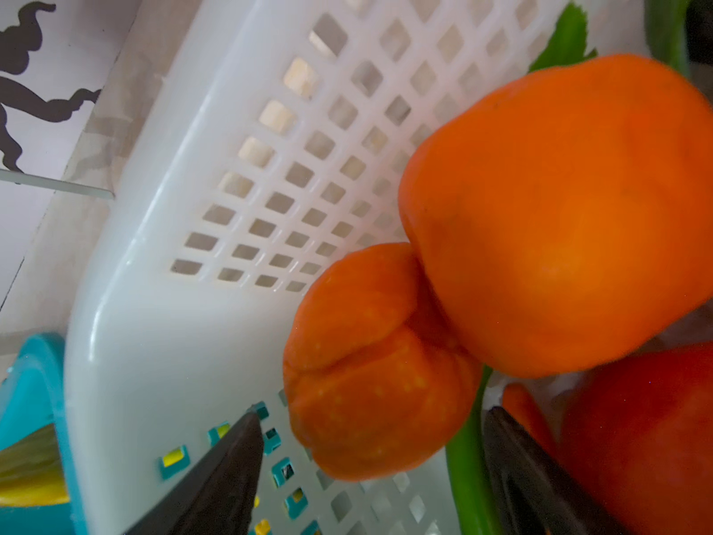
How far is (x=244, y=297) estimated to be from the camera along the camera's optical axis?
11.3cm

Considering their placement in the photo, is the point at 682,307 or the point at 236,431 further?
the point at 236,431

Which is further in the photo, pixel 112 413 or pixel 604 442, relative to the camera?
pixel 112 413

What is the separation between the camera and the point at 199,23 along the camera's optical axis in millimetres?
64

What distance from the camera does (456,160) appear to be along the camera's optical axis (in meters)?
0.065

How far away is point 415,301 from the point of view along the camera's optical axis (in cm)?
8.8

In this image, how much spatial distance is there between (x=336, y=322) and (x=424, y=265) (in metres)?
0.030

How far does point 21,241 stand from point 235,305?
66.3cm

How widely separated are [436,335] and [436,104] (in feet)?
0.212

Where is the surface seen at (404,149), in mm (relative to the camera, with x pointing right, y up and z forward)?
(16, 36, 96)

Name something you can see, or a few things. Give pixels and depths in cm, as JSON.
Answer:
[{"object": "round red vegetable", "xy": [698, 440], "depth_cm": 5.4}, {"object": "white basket", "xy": [151, 324], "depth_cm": 10.0}, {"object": "lumpy orange vegetable", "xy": [374, 370], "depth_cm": 7.9}]

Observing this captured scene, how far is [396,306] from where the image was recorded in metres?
0.086

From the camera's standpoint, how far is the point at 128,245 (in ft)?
0.276

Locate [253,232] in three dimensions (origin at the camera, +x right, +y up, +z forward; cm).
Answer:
(-3.2, 1.1, 9.6)

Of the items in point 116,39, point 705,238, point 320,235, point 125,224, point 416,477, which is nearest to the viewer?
point 705,238

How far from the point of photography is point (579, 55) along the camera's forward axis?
9.0cm

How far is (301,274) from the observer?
120 mm

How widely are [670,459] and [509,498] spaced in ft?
0.130
